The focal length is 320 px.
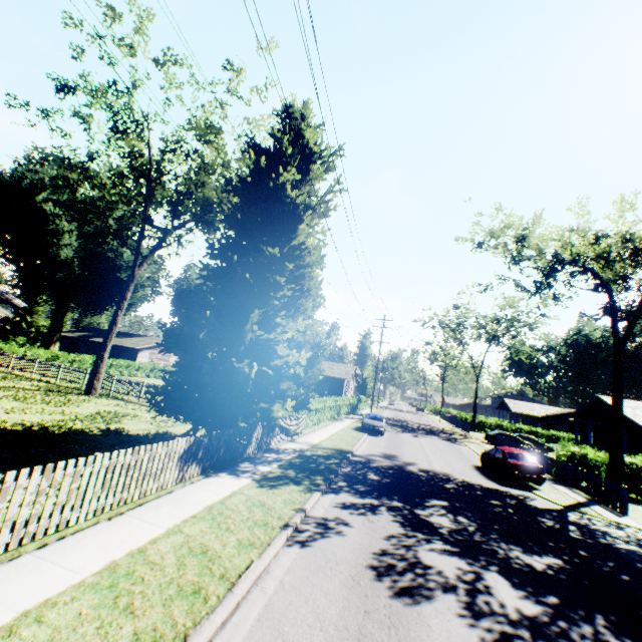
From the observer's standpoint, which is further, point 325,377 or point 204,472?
point 325,377

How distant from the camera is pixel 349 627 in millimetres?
4781

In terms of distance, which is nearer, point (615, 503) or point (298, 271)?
point (298, 271)

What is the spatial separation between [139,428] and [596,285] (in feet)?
105

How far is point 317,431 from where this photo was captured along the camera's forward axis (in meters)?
22.1

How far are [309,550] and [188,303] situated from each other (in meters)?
58.2

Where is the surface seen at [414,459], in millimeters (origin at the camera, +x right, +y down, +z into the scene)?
(5497, 8142, 18812)

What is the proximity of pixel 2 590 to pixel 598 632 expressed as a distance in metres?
9.42

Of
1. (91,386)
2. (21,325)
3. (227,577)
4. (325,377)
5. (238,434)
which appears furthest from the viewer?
(21,325)

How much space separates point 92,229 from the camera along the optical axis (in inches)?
1516

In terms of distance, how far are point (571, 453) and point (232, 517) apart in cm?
2242

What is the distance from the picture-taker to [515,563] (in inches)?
308

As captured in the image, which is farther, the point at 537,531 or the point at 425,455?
the point at 425,455

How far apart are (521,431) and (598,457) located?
120 ft

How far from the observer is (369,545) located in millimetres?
7441

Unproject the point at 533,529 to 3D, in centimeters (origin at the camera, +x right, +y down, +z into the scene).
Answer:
(693, 680, 1048)

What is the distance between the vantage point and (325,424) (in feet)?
89.9

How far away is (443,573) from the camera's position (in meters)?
6.77

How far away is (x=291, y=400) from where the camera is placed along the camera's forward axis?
12.7 meters

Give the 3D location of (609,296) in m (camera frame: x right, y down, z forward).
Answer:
(19.56, -1.67, 21.77)

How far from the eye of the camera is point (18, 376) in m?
22.6

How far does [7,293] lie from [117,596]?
47.6ft

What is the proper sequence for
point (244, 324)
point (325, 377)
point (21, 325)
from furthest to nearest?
point (21, 325)
point (325, 377)
point (244, 324)
